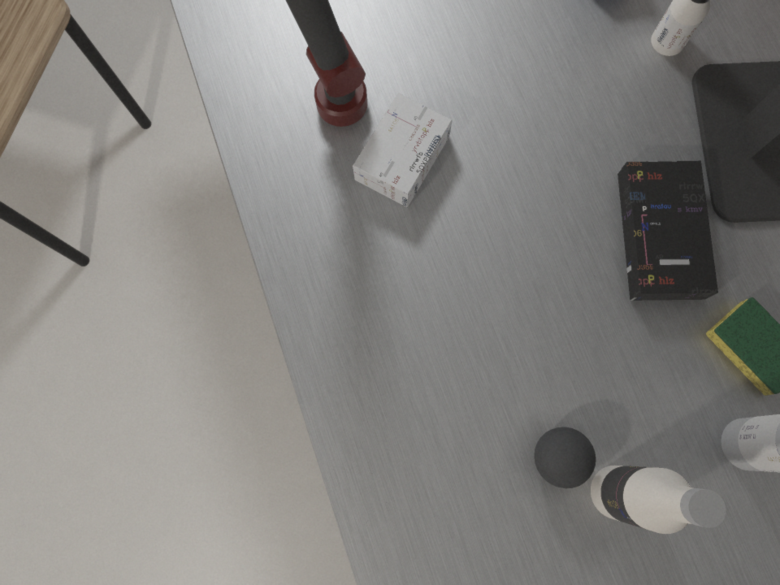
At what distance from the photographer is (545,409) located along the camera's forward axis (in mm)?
789

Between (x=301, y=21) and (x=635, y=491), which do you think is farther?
(x=301, y=21)

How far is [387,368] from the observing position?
2.633 feet

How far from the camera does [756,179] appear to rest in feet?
2.765

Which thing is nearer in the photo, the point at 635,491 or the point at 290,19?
the point at 635,491

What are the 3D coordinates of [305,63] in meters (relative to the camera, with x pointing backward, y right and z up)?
(-0.901, -0.114, 0.309)

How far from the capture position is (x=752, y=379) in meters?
0.784

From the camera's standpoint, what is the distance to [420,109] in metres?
0.833

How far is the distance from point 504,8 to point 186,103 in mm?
1042

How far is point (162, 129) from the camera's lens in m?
1.686

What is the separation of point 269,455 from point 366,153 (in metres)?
0.896

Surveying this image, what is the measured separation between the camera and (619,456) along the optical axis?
30.52 inches

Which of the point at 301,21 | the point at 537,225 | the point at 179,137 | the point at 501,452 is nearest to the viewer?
the point at 301,21

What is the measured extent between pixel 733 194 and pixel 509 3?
39.2cm

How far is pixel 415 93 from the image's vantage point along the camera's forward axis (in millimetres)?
888

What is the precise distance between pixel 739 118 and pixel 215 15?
2.341 feet

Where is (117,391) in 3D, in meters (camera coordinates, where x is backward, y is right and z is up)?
(-1.533, -0.627, -0.227)
